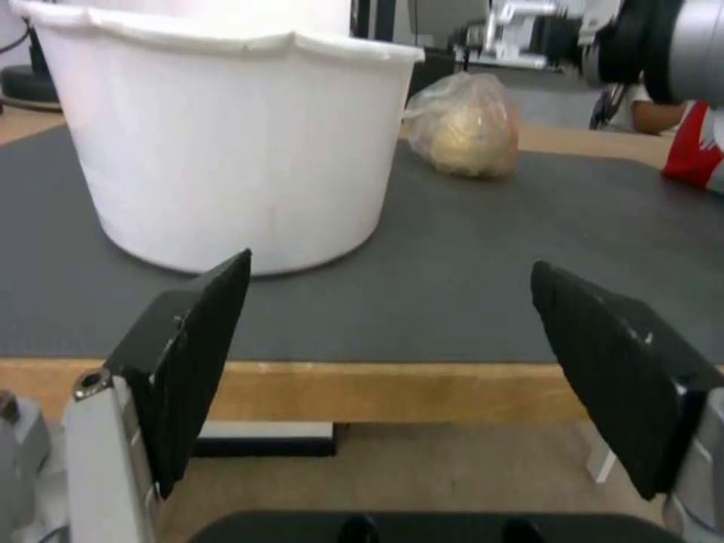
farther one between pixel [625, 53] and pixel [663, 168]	pixel [663, 168]
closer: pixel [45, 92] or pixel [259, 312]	pixel [259, 312]
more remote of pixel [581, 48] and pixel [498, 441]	pixel [498, 441]
